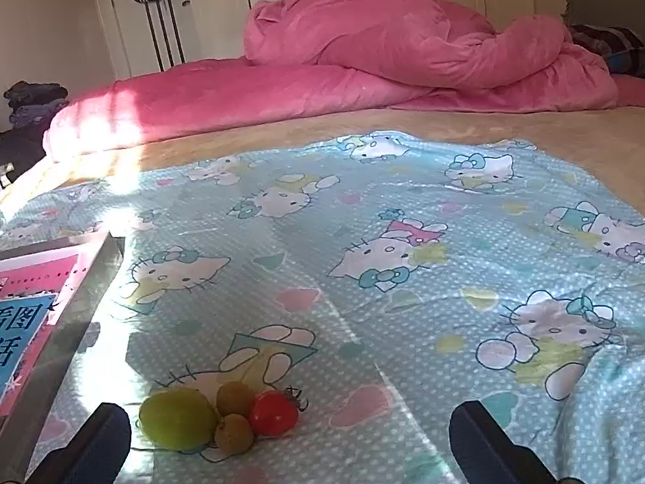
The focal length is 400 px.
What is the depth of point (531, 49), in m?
0.583
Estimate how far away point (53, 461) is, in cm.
7.4
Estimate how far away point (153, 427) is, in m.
0.216
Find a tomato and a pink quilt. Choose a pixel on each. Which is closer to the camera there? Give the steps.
Tomato: pixel (273, 412), depth ≈ 21.9 cm
Pink quilt: pixel (370, 43), depth ≈ 63.1 cm
Compare the depths: 21.9 < 63.1
Closer: tomato
